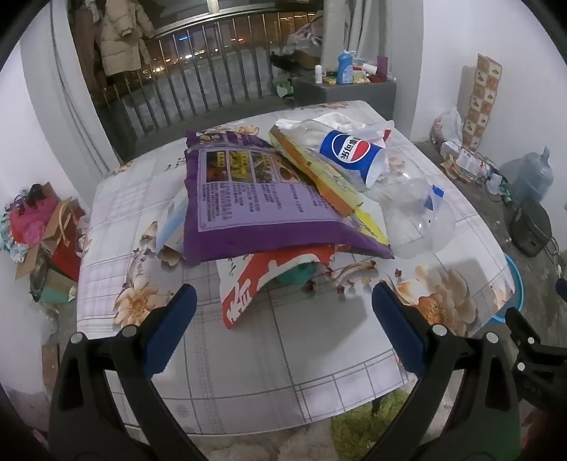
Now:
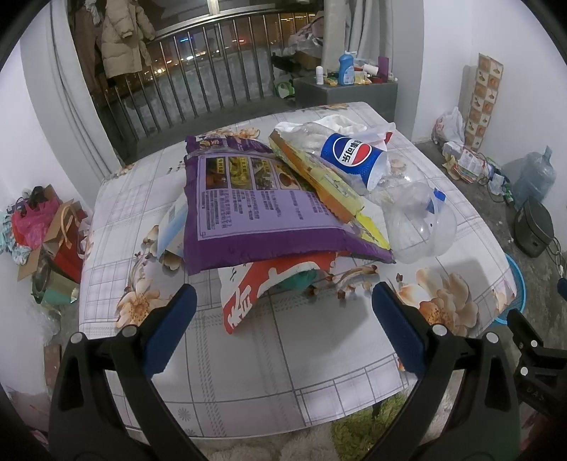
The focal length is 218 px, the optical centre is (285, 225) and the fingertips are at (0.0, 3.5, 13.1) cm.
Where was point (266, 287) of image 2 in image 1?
[266, 280]
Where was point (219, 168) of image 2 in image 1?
[220, 162]
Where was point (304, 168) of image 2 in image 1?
[303, 163]
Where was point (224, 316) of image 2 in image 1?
[223, 311]
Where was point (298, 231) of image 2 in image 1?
[298, 223]
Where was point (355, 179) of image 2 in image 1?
[354, 175]
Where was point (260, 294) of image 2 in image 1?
[259, 287]
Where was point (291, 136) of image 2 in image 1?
[291, 133]
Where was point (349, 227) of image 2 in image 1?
[349, 221]
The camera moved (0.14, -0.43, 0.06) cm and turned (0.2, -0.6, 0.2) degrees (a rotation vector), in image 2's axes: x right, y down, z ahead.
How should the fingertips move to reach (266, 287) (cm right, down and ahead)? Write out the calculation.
In image 1: (266, 280)
Lens distortion: small
With the camera's turn undone = (266, 280) rotated by (-0.2, 0.6, -0.2) degrees = (268, 281)
Parallax in y = 281 − 287 = -6 px, too small to triangulate
Depth by eye ≈ 13.8 cm
Right of the camera ≈ -1.3 cm
Down from the camera ≈ 4.1 cm
Offset = (right, down, depth) − fingertips = (-1.3, 4.1, 13.8) − (0.0, 3.5, 13.1) = (-1.3, 0.6, 0.7) cm
Between the fingers? maybe
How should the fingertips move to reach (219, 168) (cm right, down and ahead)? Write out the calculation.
In image 1: (220, 162)
Lens distortion: small
With the camera's turn undone = (220, 162) rotated by (-0.2, 0.6, -0.2) degrees = (222, 163)
Parallax in y = 163 − 168 = -5 px, too small to triangulate
Depth by eye ≈ 15.4 cm
Right of the camera ≈ -4.9 cm
Down from the camera ≈ -4.2 cm
Offset = (right, down, depth) − fingertips = (-4.9, -4.2, 15.4) − (0.0, 3.5, 13.1) = (-4.9, -7.7, 2.3) cm
Between the fingers? no
